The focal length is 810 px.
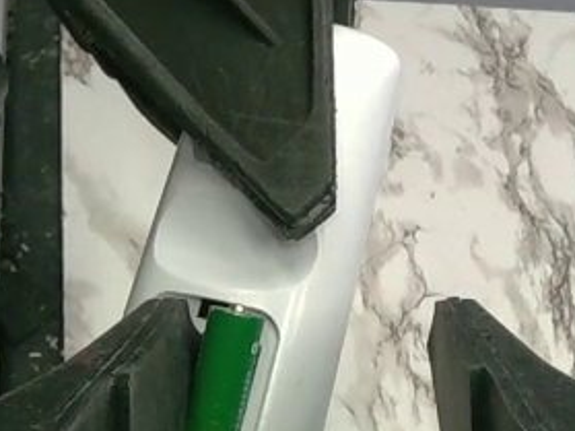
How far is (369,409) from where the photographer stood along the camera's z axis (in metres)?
0.433

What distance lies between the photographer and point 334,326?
0.513 ft

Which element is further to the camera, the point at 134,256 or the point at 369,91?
the point at 134,256

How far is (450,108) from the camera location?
609mm

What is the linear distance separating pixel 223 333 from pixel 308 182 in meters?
0.031

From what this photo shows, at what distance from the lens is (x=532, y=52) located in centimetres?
67.7

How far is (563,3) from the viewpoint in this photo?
0.785 m

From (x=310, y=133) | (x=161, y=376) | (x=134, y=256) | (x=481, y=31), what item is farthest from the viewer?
(x=481, y=31)

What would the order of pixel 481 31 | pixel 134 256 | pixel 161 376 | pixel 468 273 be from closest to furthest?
pixel 161 376, pixel 134 256, pixel 468 273, pixel 481 31

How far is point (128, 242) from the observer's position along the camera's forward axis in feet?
1.563

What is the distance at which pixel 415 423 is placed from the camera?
432mm

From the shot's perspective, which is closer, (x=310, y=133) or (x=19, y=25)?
(x=310, y=133)

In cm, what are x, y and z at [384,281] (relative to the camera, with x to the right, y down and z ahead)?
(5.9, 4.0, 49.0)

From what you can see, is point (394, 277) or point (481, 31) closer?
point (394, 277)

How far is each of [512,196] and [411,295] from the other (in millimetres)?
125

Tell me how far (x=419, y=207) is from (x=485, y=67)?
179 millimetres

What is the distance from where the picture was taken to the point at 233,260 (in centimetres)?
15.6

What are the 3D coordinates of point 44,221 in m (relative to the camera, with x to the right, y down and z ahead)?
(-0.141, 0.004, 0.481)

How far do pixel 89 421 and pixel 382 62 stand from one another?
0.361ft

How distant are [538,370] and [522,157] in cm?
50.9

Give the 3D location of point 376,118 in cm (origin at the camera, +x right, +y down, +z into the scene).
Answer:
(1.9, -2.1, 17.1)

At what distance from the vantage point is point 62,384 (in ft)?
0.337

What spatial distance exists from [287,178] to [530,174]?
462 mm
